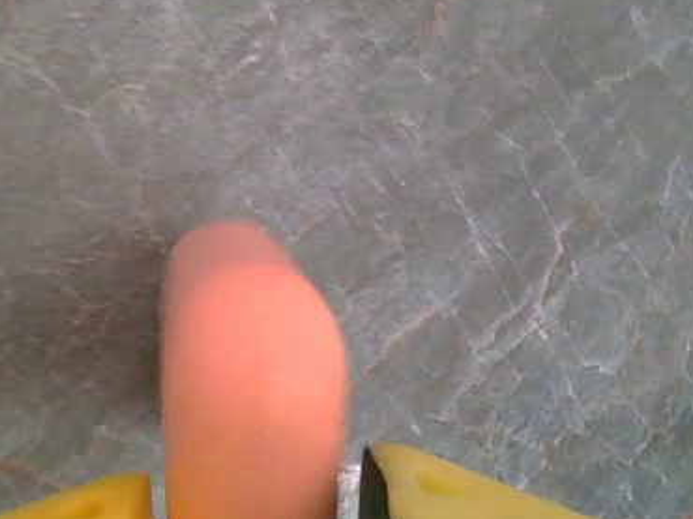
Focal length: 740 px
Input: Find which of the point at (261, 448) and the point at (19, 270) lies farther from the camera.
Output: the point at (19, 270)
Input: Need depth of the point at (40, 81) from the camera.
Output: 0.12 m
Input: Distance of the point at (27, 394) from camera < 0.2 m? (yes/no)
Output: yes
